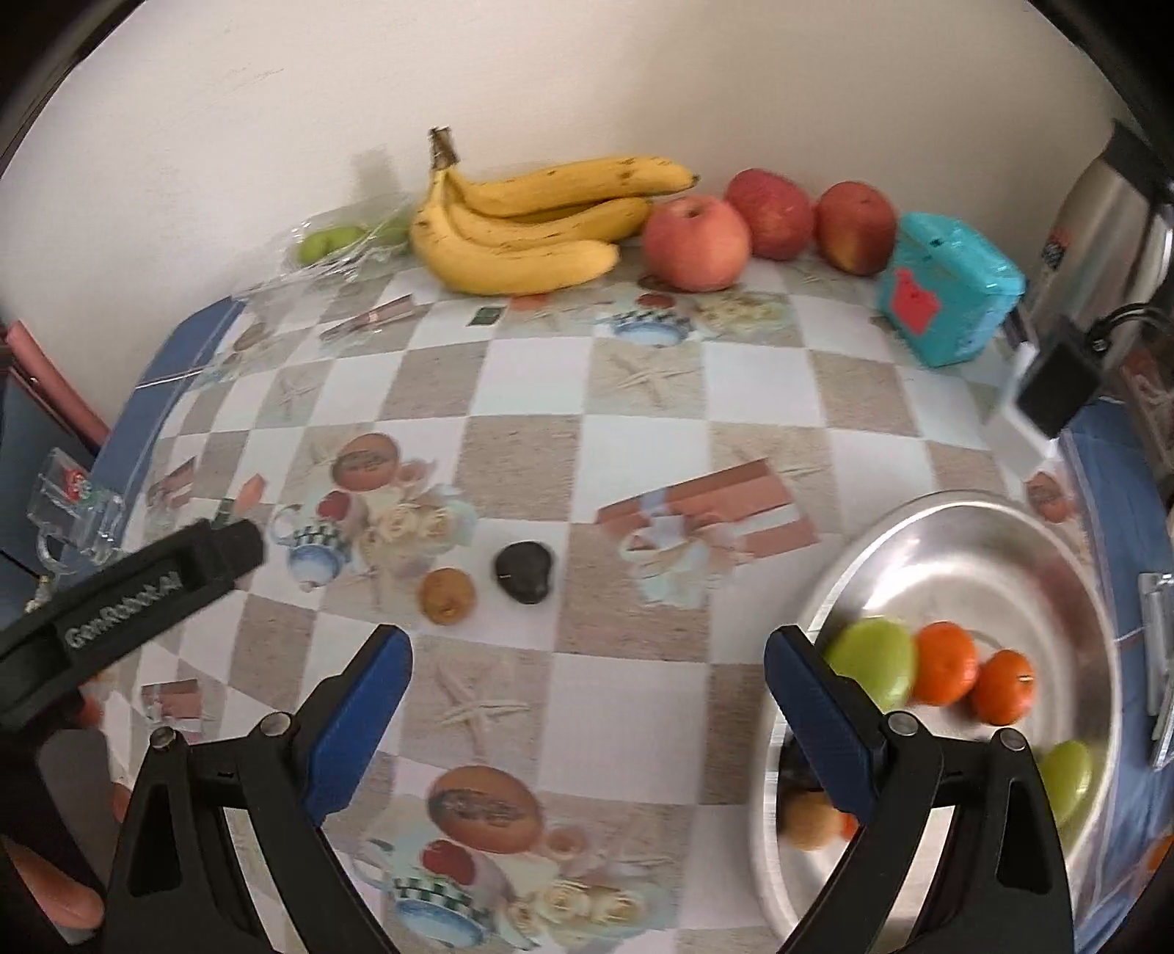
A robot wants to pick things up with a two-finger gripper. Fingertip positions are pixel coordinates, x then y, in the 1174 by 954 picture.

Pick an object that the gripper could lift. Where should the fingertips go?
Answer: [[444, 658], [464, 546]]

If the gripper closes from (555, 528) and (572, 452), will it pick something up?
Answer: No

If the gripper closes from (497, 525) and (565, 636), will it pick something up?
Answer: Yes

